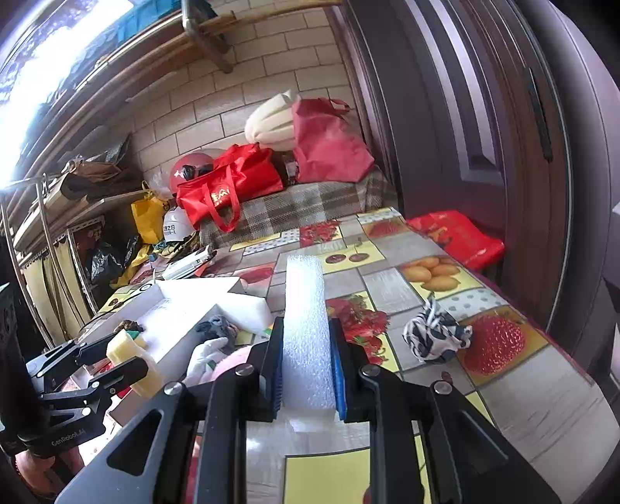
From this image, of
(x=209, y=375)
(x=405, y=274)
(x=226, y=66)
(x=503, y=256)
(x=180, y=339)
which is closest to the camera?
(x=209, y=375)

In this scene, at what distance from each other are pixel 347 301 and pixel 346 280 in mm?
60

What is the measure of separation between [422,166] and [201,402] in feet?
2.85

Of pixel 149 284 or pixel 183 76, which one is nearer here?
pixel 149 284

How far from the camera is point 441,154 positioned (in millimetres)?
684

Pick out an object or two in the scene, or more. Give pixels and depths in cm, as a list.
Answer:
- fruit-print tablecloth (426, 279): 30.7 cm
- black-and-white knotted cloth (434, 337): 17.1 cm
- white foam block (306, 330): 9.8 cm

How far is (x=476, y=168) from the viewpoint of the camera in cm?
52.4

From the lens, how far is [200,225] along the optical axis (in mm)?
846

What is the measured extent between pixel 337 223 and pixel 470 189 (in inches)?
17.24

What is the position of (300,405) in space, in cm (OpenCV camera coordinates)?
(-0.3, 5.4, 8.0)

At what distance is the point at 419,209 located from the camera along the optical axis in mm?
769

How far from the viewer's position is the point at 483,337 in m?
0.18

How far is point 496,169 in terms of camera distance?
0.43m

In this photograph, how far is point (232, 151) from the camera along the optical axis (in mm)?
815

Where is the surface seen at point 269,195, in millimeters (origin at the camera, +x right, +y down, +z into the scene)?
(-133, -233, 809)

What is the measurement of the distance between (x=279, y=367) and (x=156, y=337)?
350 millimetres

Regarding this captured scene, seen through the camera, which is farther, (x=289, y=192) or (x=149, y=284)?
(x=289, y=192)

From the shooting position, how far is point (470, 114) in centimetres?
45.5
